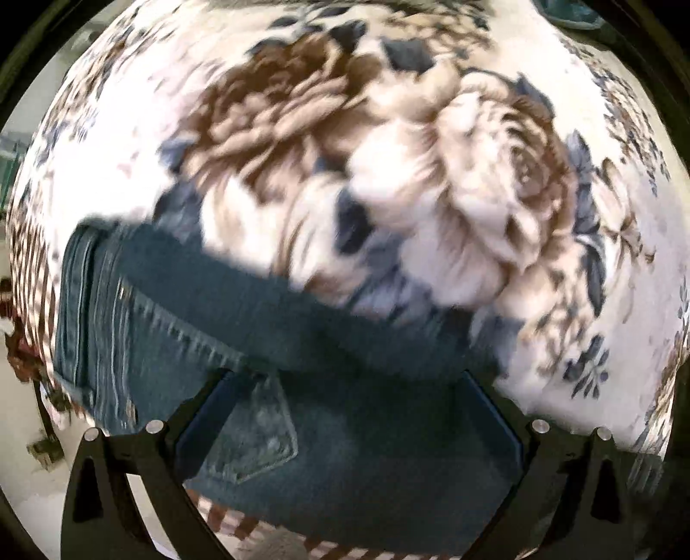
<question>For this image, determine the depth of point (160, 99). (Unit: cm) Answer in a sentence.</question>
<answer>It's roughly 13.7cm from the lens.</answer>
